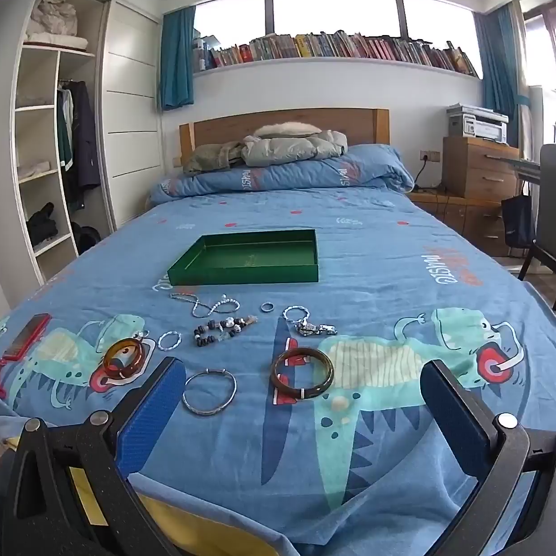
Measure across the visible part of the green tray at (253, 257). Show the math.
Physical span ≈ 31.3 cm
Edges: (178, 259), (317, 255)
Span in the image = √((317 - 178)² + (259 - 255)²) = 139 px
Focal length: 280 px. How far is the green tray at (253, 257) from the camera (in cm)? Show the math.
Depth = focal length × physical span / span in the image = 280 × 31.3 / 139 = 63.1 cm
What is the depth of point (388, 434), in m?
0.238
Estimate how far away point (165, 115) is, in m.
1.752
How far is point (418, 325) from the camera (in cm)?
37.5
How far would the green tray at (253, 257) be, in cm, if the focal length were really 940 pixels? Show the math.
Depth = focal length × physical span / span in the image = 940 × 31.3 / 139 = 211.7 cm
